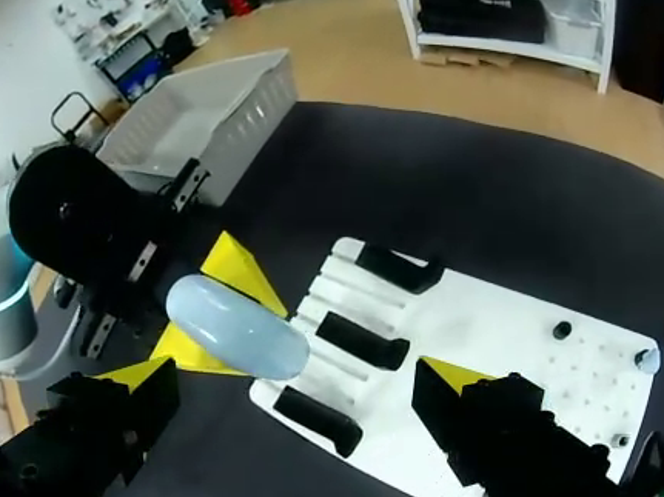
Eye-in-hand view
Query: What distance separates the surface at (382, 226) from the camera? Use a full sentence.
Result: The surface at (382, 226) sits 28.5cm from the camera.
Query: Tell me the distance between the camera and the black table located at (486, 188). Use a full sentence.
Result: The distance between the camera and the black table located at (486, 188) comes out to 27.0cm.
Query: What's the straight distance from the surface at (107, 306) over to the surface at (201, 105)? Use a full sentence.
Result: The surface at (201, 105) lies at a distance from the surface at (107, 306) of about 50.5cm.
